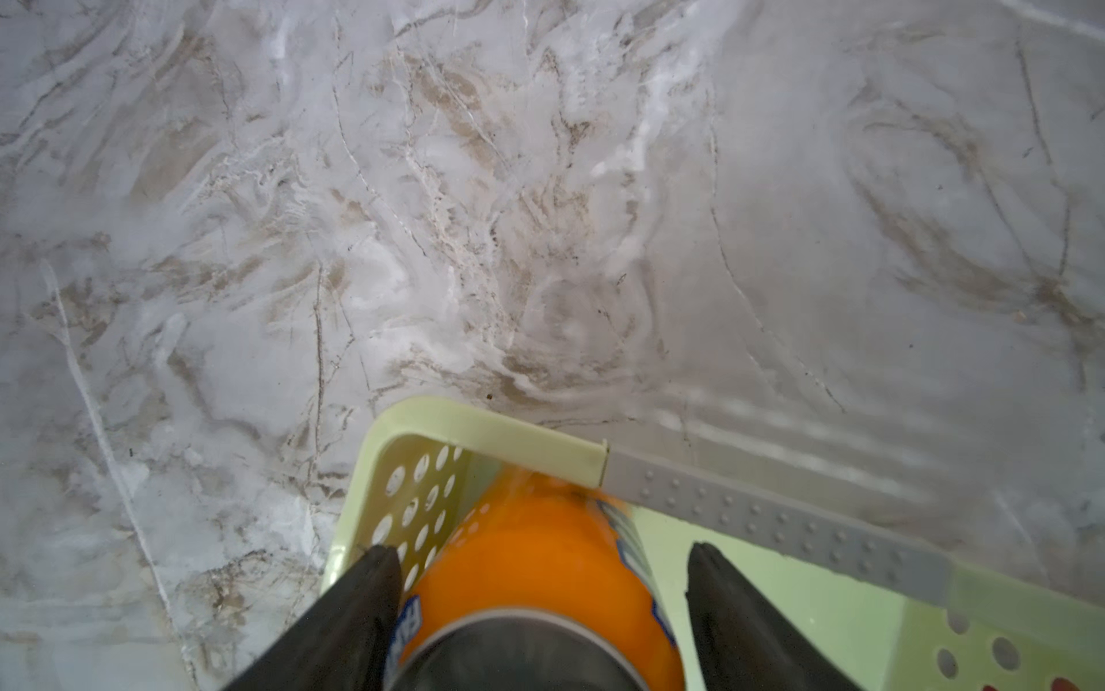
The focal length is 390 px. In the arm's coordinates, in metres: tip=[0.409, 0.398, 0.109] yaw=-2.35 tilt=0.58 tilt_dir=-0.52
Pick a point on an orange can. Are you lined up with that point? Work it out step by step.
Orange can: pixel (531, 608)
Where the gripper would land: (547, 565)
Offset right in the image: about 0.001 m
Offset up in the image: about 0.004 m
Image right, in the arm's axes = (cos(yaw), sin(yaw)) = (cos(-2.35), sin(-2.35)) = (-0.703, -0.711)
Image up, in the arm's axes = (-sin(yaw), cos(yaw)) = (0.711, -0.703)
Move = offset right * image right + offset up * image up = 0.001 * (-0.703, -0.711) + 0.004 * (0.711, -0.703) = (0.002, -0.004) m
Target = tip + move = (0.409, 0.398) + (0.002, -0.004) = (0.411, 0.394) m
Length of the move = sqrt(0.002^2 + (-0.004)^2) = 0.004 m
Lined up (within 0.02 m)? 0.004 < 0.02, so yes
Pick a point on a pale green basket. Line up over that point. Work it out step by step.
Pale green basket: pixel (400, 497)
Where the gripper would land: (547, 565)
Offset right in the image: about -0.052 m
Offset up in the image: about 0.007 m
Image right, in the arm's axes = (cos(yaw), sin(yaw)) = (cos(-2.35), sin(-2.35)) = (-0.703, -0.711)
Image up, in the arm's axes = (-sin(yaw), cos(yaw)) = (0.711, -0.703)
Move = offset right * image right + offset up * image up = -0.052 * (-0.703, -0.711) + 0.007 * (0.711, -0.703) = (0.042, 0.032) m
Target = tip + move = (0.409, 0.398) + (0.042, 0.032) = (0.451, 0.430) m
Length of the move = sqrt(0.042^2 + 0.032^2) = 0.053 m
Lined up already (within 0.02 m)? 0.053 >= 0.02, so no
